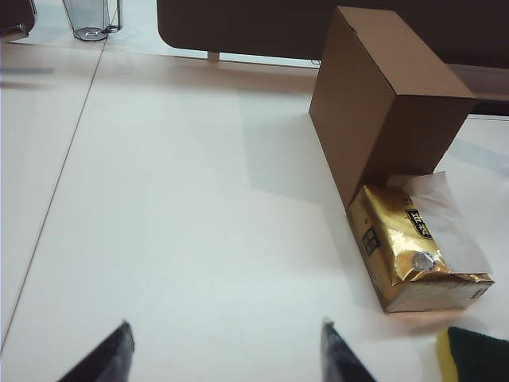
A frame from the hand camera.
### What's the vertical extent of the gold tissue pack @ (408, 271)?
The gold tissue pack @ (408, 271) rises 6.6 cm from the work surface.

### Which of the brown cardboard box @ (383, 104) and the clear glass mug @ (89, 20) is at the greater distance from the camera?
Of the two, the brown cardboard box @ (383, 104) and the clear glass mug @ (89, 20), the farther is the clear glass mug.

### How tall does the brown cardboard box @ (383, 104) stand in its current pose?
In this pose, the height of the brown cardboard box @ (383, 104) is 17.7 cm.

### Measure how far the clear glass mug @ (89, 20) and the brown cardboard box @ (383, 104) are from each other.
Measured point to point, the clear glass mug @ (89, 20) and the brown cardboard box @ (383, 104) are 58.7 cm apart.

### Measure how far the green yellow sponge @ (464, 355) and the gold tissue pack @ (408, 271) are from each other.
Straight-line distance, the green yellow sponge @ (464, 355) to the gold tissue pack @ (408, 271): 8.5 cm.

